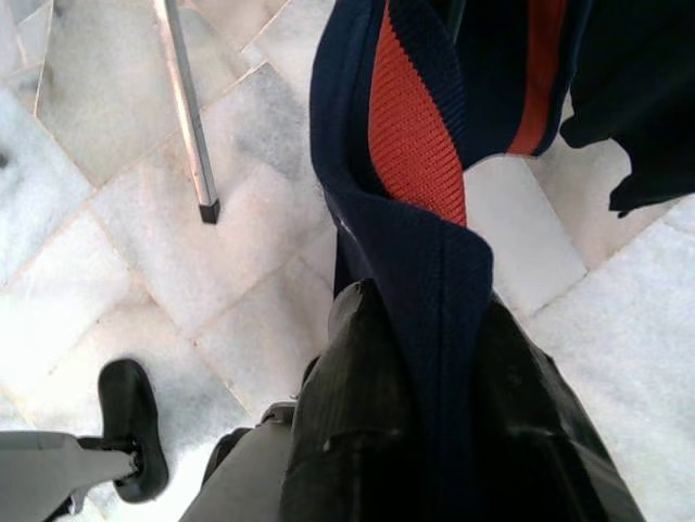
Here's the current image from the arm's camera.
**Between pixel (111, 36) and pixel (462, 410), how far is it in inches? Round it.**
33 inches.

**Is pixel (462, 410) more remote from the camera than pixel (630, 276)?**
Nope.

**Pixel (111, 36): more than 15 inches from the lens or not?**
Yep.

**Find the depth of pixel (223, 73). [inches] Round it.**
27 inches.

